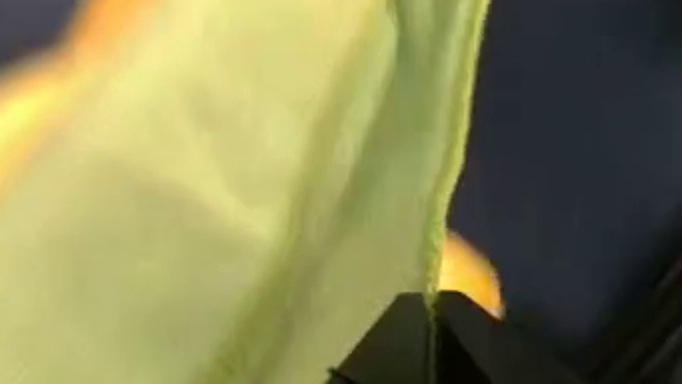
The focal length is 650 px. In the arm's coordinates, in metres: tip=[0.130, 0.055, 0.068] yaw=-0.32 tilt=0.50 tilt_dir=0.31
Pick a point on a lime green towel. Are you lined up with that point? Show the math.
Lime green towel: pixel (321, 205)
Spot straight below the gripper: (309, 265)
Offset right in the image ≈ 0.004 m
Offset up in the image ≈ 0.015 m
Image right, in the arm's axes = (cos(yaw), sin(yaw)) = (cos(-0.32), sin(-0.32)) = (0.949, -0.315)
Image up, in the arm's axes = (-sin(yaw), cos(yaw)) = (0.315, 0.949)
Move = offset right × image right + offset up × image up = 0.004 × (0.949, -0.315) + 0.015 × (0.315, 0.949) = (0.009, 0.013) m
New position = tip + move = (0.130, 0.055) + (0.009, 0.013) = (0.139, 0.068) m
Length of the move = √(0.009² + 0.013²) = 0.016 m
Lined up (within 0.02 m)? 0.016 < 0.02, so yes
